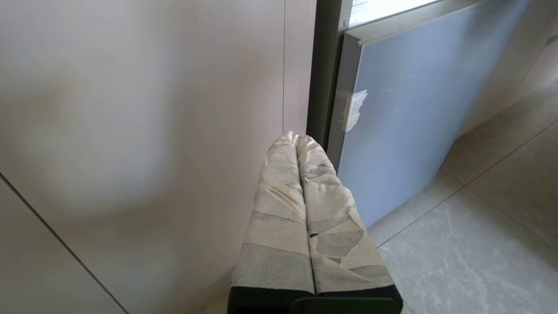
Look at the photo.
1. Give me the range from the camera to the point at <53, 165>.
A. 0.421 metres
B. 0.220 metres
A
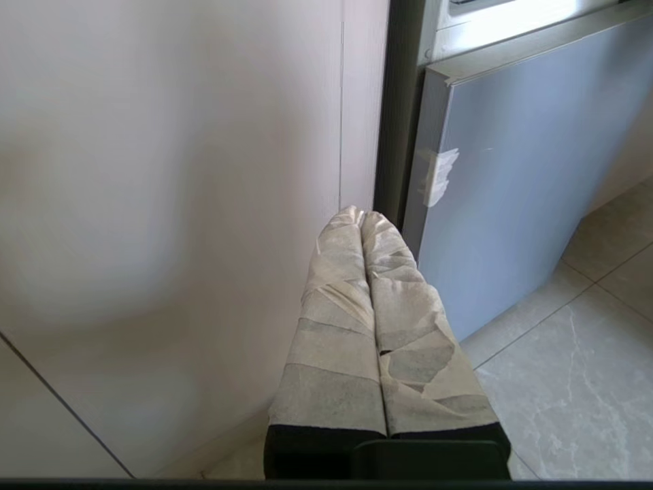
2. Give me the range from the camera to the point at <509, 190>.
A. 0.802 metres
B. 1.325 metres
A
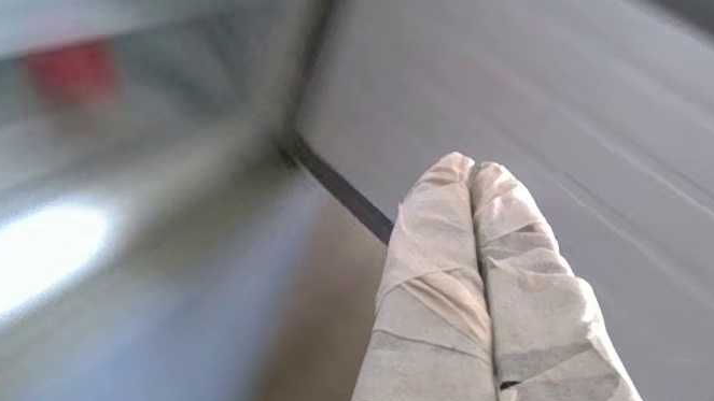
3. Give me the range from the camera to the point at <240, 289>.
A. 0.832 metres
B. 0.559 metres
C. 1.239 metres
A
